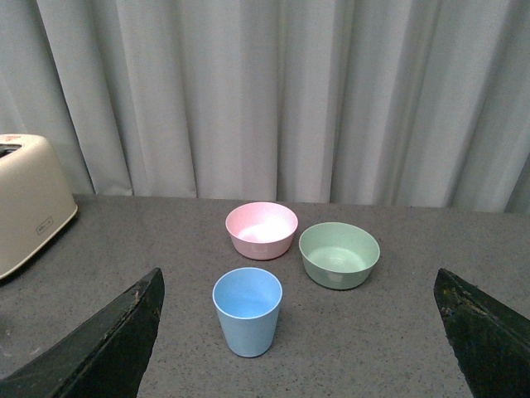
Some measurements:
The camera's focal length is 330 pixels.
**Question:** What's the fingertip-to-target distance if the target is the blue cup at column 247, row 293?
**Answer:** 12.9 inches

